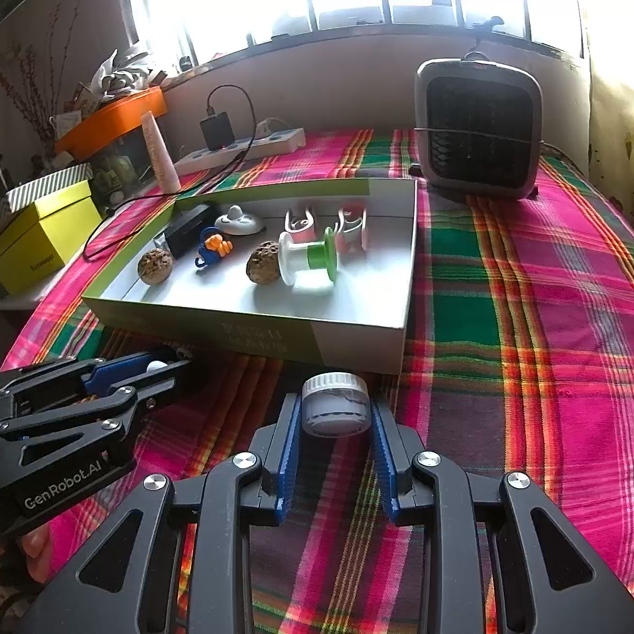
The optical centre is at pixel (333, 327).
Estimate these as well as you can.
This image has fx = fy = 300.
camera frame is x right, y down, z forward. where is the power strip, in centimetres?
(-8.6, -28.1, 39.9)
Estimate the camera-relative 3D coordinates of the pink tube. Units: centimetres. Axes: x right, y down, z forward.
(-26.0, -26.1, 34.3)
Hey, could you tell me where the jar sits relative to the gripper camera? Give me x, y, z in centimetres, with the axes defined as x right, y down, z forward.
(0.1, 2.8, 10.8)
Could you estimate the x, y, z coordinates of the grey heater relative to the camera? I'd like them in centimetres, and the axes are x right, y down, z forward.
(12.3, -16.6, 18.9)
